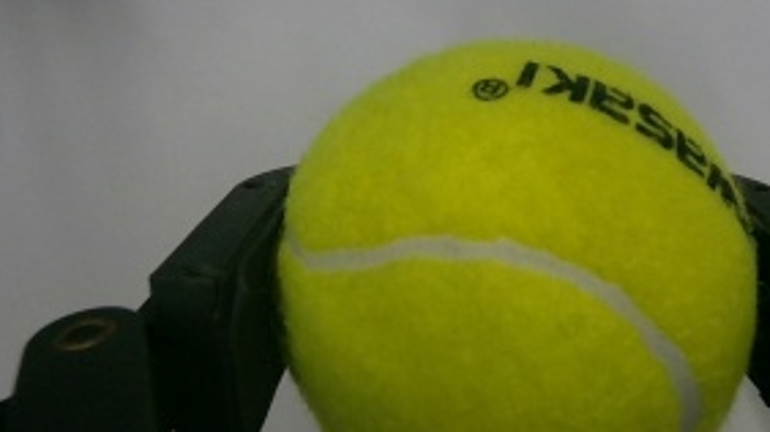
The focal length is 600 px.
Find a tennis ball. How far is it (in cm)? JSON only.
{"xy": [517, 261], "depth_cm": 6.0}
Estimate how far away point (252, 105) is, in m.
0.18
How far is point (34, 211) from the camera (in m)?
0.17
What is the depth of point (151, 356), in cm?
6.2
